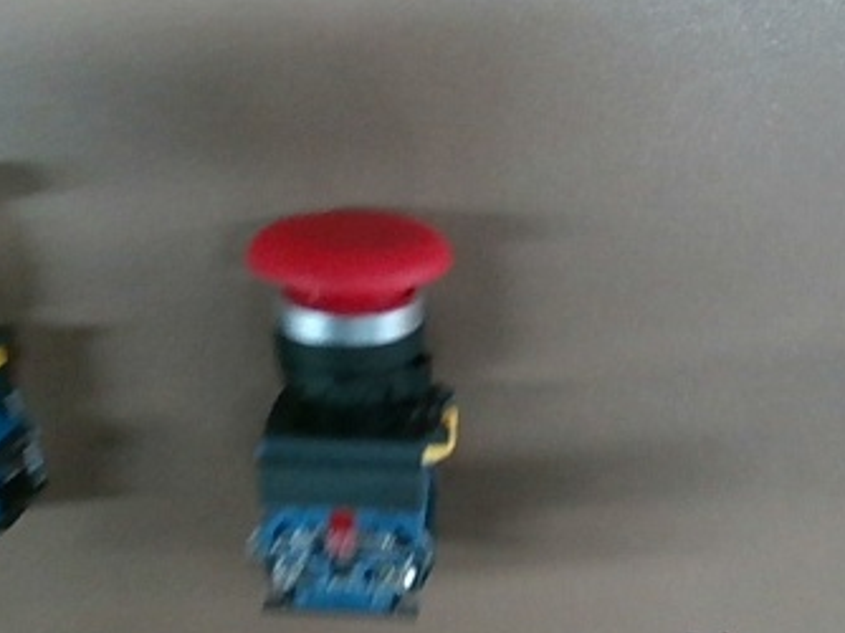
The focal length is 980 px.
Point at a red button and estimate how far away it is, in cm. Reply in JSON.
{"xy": [350, 259], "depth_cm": 18.5}
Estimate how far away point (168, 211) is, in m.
0.21
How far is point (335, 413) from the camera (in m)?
0.20
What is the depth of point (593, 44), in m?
0.20
